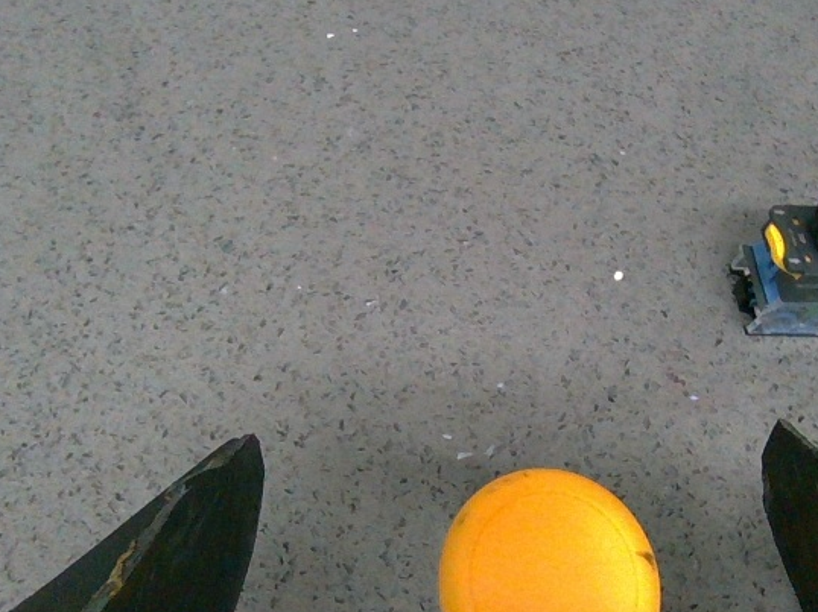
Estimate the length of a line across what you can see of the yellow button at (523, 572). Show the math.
True size ≈ 3.6 cm
Opposite edges: (440, 572), (659, 572)
Apparent size = 659 − 440 = 219 px
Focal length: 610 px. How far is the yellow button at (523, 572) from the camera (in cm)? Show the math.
Distance from the camera = focal length × true size / apparent size = 610 × 3.6 / 219 = 10.0 cm
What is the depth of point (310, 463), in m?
0.18
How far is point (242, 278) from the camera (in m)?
0.21
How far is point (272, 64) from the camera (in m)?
0.27
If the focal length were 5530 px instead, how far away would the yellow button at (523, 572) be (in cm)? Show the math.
Distance from the camera = focal length × true size / apparent size = 5530 × 3.6 / 219 = 90.9 cm
